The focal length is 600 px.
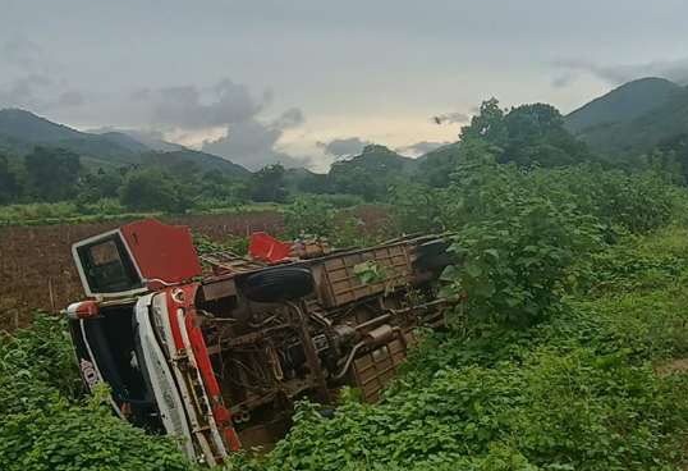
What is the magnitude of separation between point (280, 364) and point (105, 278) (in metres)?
2.48

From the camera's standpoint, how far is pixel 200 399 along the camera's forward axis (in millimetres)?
5842

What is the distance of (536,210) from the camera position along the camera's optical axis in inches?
274

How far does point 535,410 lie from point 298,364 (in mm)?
3600

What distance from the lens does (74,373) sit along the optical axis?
839 centimetres

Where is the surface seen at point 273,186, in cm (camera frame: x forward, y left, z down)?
(6706, 777, -535)

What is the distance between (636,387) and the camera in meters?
4.79

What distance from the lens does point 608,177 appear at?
1794 cm

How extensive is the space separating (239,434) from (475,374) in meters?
2.92

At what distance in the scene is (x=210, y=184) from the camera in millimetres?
69733

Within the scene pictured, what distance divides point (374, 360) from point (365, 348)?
19 cm

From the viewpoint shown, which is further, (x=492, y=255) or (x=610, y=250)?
(x=610, y=250)

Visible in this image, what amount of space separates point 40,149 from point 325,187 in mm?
29624

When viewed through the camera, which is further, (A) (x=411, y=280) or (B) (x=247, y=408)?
(A) (x=411, y=280)

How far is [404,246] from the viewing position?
9.41 m

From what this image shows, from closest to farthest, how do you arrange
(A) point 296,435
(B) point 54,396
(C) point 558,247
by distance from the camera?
1. (A) point 296,435
2. (B) point 54,396
3. (C) point 558,247

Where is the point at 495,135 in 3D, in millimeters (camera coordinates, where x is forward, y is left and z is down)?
(35398, -8869, -5831)

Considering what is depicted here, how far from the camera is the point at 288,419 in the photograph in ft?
22.4

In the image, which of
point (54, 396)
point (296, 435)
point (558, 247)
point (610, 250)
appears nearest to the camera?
point (296, 435)

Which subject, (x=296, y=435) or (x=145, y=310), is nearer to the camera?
(x=296, y=435)

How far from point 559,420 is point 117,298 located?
4.96 meters

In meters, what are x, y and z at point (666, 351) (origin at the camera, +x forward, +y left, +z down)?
(6.09, -3.34, 1.20)

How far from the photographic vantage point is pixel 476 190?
341 inches
